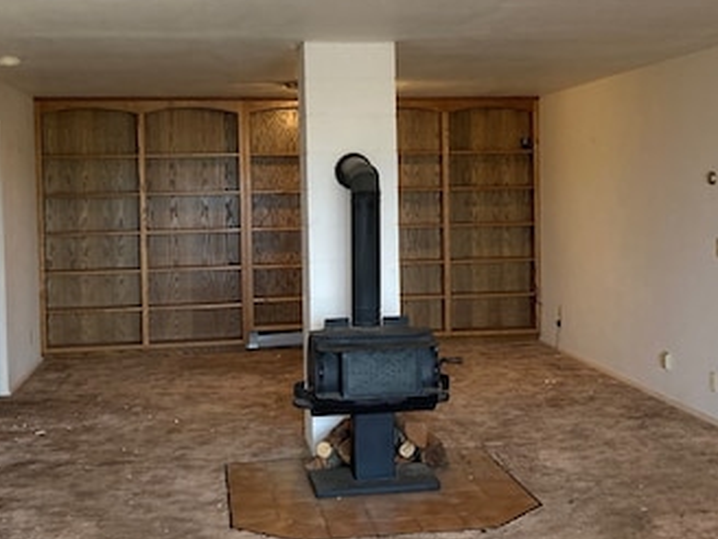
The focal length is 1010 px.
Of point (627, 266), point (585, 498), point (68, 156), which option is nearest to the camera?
point (585, 498)

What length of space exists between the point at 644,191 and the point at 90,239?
488 centimetres

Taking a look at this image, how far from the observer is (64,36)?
5.02 metres

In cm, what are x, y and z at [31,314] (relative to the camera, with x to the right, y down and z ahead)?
(-263, 35, 821)

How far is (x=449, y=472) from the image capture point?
503 cm

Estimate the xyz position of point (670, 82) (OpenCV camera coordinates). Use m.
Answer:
(1.97, -1.18, 6.26)

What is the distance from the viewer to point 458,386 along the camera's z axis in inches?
283

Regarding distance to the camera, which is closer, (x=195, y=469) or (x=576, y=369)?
(x=195, y=469)

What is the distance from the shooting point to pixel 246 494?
476 cm

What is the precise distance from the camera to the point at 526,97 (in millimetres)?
8973

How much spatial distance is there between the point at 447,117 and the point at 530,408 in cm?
355

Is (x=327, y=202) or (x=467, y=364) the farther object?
(x=467, y=364)

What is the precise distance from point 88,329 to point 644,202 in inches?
198

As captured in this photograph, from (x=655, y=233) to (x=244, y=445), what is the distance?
9.86 feet

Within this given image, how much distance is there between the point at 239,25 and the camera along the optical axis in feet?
15.4

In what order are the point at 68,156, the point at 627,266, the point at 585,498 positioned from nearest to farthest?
the point at 585,498 → the point at 627,266 → the point at 68,156

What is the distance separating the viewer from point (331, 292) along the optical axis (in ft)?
17.5

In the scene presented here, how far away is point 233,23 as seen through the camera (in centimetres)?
464

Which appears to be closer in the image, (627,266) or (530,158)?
(627,266)

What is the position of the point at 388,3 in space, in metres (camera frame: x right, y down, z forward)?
(0.12, -1.12, 4.19)

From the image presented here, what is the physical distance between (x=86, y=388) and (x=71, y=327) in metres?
1.77

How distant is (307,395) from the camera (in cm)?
462

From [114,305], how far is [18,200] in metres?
1.64
